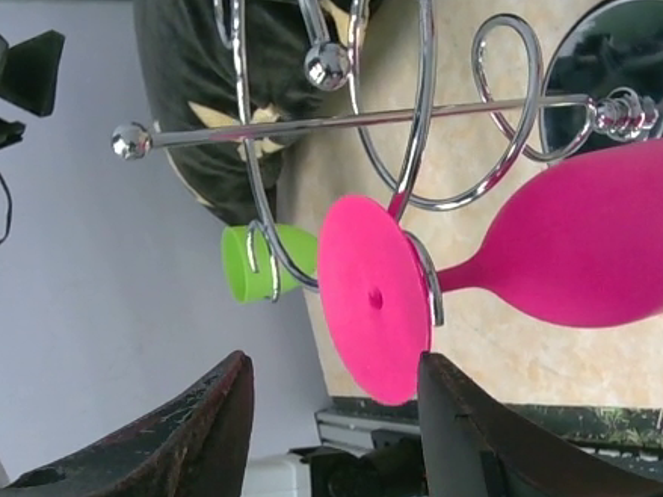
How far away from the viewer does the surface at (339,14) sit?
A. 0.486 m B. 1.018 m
A
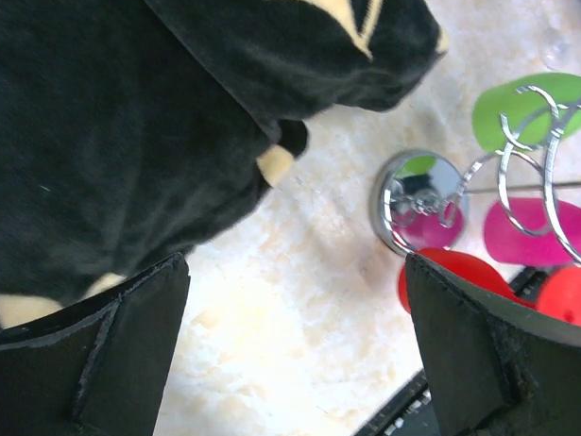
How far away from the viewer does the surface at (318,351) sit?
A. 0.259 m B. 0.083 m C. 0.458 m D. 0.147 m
C
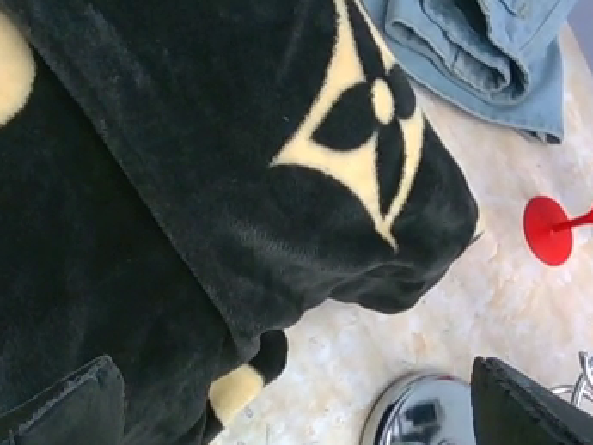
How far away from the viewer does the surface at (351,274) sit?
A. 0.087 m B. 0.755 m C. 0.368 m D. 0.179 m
C
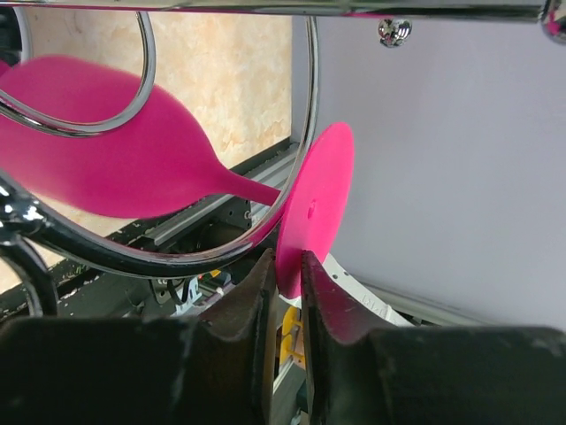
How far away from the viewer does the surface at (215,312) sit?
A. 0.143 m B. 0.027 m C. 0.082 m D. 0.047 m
C
